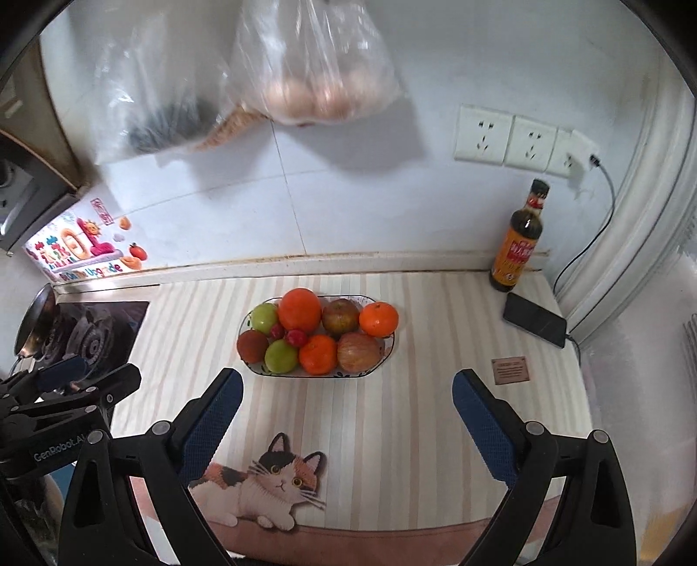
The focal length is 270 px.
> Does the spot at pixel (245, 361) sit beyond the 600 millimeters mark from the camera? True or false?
False.
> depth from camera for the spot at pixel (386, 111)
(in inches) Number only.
11.9
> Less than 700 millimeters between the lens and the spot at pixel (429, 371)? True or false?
True.
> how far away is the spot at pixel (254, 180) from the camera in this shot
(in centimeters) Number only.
39.9
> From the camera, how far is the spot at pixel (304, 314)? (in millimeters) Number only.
432
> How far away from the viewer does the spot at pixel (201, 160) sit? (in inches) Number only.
14.1
